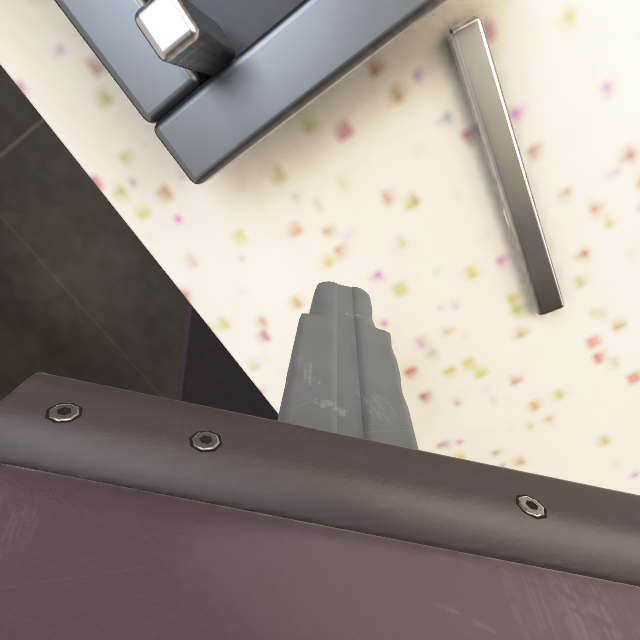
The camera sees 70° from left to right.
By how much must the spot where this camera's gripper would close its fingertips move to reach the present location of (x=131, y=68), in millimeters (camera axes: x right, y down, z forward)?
(-82, -96, -5)

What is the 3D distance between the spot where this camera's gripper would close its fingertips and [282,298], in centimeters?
9.5

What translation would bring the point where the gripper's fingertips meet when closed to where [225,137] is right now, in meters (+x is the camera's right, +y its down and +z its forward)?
(-0.046, -0.072, 0.004)

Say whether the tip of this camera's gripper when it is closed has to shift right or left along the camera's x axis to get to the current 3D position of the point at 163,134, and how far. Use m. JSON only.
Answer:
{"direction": "left", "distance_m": 0.072}

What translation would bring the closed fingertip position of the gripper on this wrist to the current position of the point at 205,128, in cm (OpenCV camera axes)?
(-5.4, -7.6, 0.3)

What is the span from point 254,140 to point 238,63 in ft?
0.093

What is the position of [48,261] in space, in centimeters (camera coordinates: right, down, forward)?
(-66.3, -14.3, 111.8)

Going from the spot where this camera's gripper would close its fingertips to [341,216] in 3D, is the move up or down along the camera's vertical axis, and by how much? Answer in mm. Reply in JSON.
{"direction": "up", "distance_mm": 54}

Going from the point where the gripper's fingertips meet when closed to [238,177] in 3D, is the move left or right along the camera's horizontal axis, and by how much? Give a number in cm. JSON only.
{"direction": "left", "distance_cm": 5.1}

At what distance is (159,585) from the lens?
4.6 cm

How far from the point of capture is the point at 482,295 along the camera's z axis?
0.270 metres

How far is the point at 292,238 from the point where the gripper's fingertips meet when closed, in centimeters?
8.9

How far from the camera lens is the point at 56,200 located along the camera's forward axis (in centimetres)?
105.7

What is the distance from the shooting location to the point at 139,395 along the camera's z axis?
0.074 meters

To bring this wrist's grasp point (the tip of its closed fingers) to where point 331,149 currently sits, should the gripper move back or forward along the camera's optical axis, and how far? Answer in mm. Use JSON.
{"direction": "forward", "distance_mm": 55}

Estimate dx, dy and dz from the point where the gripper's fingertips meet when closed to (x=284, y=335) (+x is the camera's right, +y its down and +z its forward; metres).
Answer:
(-0.029, 0.013, 0.100)

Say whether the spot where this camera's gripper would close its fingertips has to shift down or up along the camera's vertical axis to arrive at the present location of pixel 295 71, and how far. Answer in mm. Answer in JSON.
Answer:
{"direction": "up", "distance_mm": 94}

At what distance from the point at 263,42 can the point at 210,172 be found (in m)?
0.054

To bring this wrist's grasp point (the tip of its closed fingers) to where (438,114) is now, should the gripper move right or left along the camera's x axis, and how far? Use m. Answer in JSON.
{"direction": "right", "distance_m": 0.053}

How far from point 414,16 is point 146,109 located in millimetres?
111
